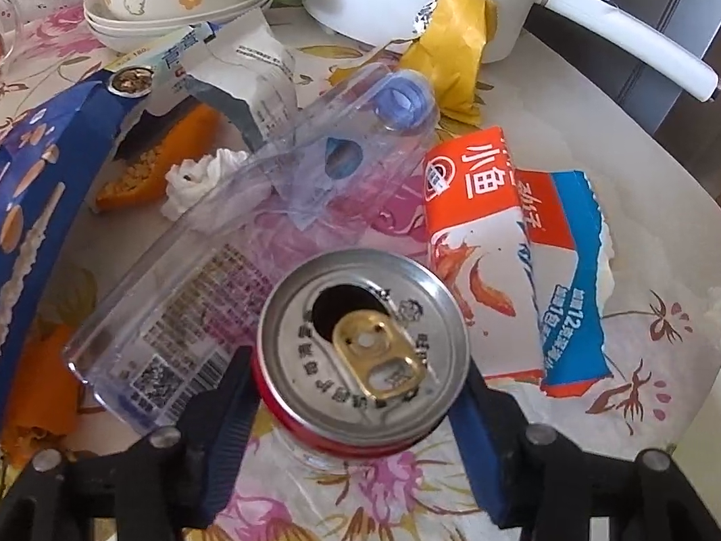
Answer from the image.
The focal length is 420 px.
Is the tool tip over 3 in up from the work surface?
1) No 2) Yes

1

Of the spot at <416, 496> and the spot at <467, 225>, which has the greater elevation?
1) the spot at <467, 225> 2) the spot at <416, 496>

1

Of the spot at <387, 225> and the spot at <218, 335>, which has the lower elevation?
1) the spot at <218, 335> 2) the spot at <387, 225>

2

